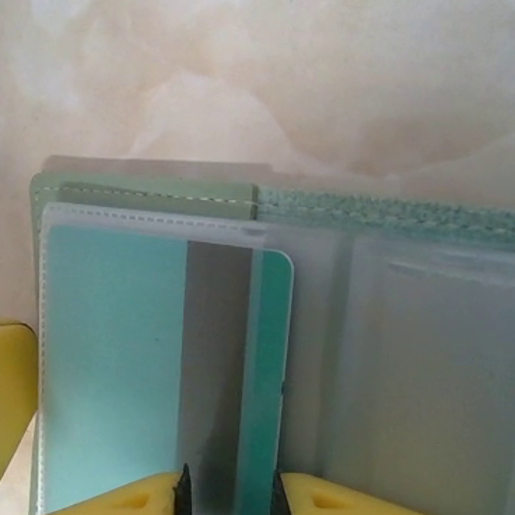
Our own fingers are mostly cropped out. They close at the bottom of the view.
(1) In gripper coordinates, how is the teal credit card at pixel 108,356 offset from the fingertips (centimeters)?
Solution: 2.5 cm left, 1.3 cm up, 2.5 cm forward
